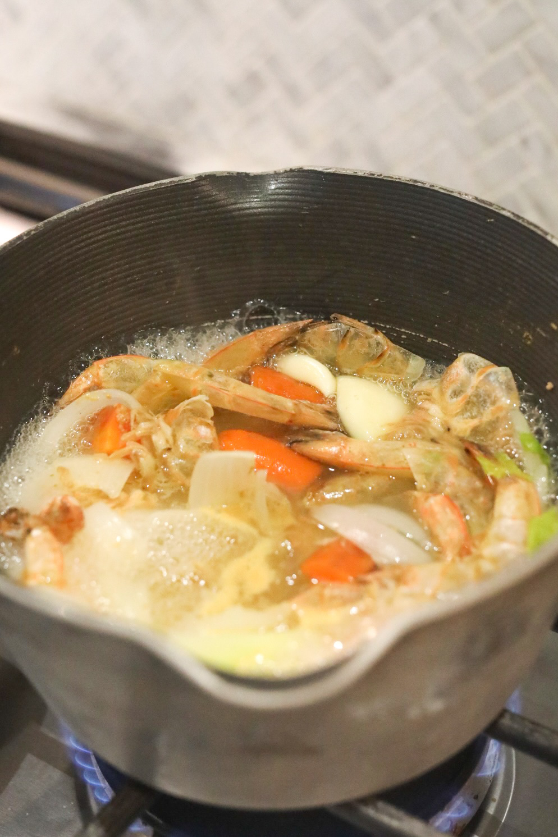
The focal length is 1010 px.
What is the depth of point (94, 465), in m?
0.33
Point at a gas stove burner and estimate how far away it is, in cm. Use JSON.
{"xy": [415, 799], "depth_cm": 29.1}
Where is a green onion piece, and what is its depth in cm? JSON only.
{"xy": [500, 466], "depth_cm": 32.0}
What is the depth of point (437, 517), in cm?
30.5
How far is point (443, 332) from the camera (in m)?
0.38
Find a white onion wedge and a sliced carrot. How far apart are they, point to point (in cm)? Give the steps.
White onion wedge: at (370, 534), depth ≈ 30.5 cm
Sliced carrot: at (274, 458), depth ≈ 33.8 cm
Offset across the image ≈ 3.7 cm
Depth offset = 33.8 - 30.5 = 3.3 cm
Straight-line distance = sqrt(offset across the image^2 + depth offset^2) = sqrt(3.7^2 + 3.3^2) = 5.0 cm
